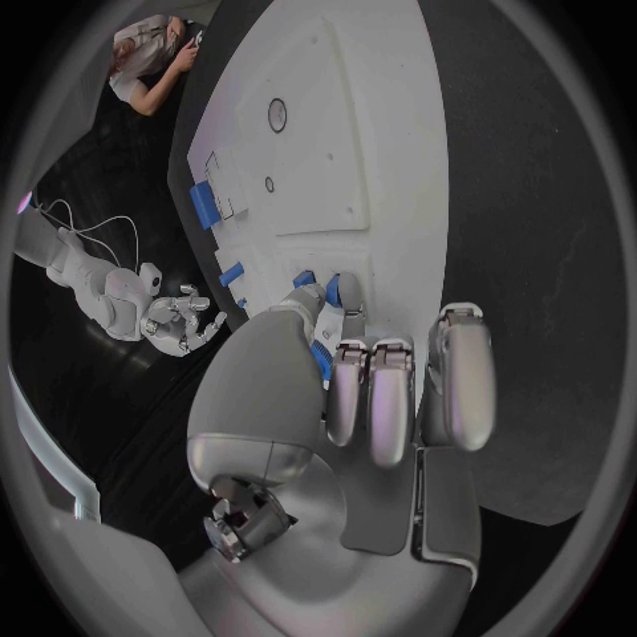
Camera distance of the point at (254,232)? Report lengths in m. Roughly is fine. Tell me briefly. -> Maybe 0.21 meters.
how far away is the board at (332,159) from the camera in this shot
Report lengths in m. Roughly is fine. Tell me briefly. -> Somewhere near 0.10 meters.
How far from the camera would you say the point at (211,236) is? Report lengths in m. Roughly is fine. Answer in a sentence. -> The point at (211,236) sits about 0.34 meters away.
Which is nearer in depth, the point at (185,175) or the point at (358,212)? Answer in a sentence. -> It looks like the point at (358,212) is nearer.
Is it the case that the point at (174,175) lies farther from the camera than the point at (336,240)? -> yes
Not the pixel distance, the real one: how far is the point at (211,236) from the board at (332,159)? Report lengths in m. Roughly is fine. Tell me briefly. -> Just about 0.36 meters.
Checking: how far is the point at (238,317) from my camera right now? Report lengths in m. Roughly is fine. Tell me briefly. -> About 0.50 meters.
